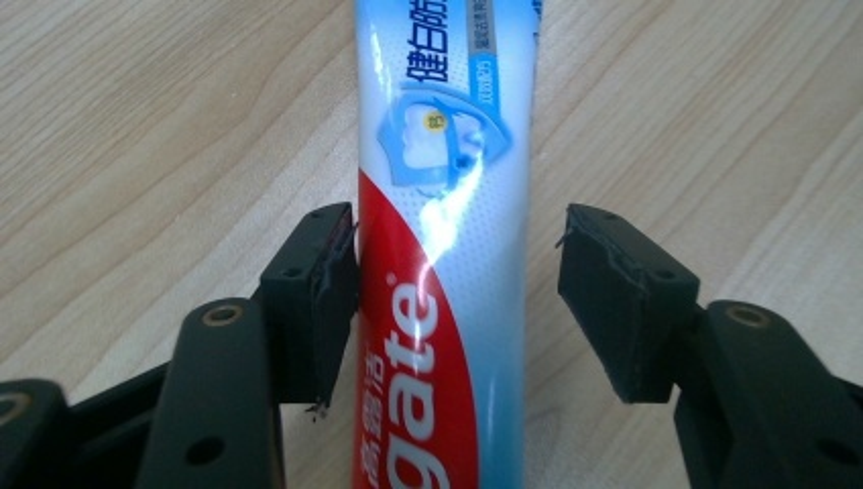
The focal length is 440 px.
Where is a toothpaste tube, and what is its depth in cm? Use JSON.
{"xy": [448, 49], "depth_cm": 11.2}
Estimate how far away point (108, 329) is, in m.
0.119
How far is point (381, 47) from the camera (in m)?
0.112
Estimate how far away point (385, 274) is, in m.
0.088
